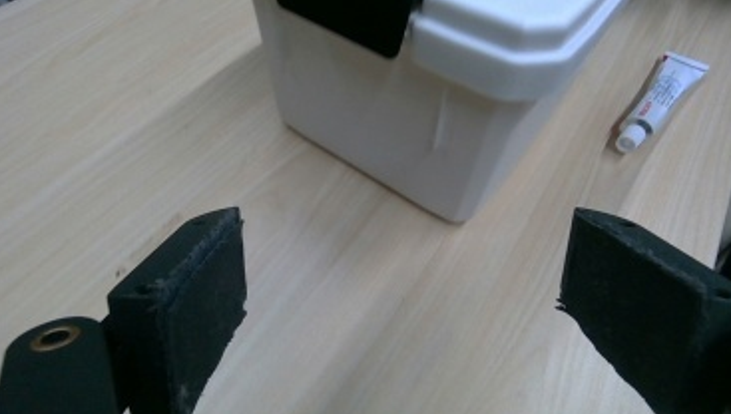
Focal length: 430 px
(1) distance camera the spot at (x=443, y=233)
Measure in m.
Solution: Its depth is about 0.267 m.
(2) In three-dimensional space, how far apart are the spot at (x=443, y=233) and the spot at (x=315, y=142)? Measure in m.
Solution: Approximately 0.104 m.
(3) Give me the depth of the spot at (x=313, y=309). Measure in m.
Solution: The camera is 0.239 m from the spot at (x=313, y=309).
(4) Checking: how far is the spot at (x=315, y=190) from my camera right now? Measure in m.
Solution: About 0.284 m.
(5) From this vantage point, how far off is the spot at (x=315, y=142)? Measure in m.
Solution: The camera is 0.292 m from the spot at (x=315, y=142).
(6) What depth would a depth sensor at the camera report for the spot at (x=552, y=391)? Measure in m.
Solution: The spot at (x=552, y=391) sits about 0.217 m away.
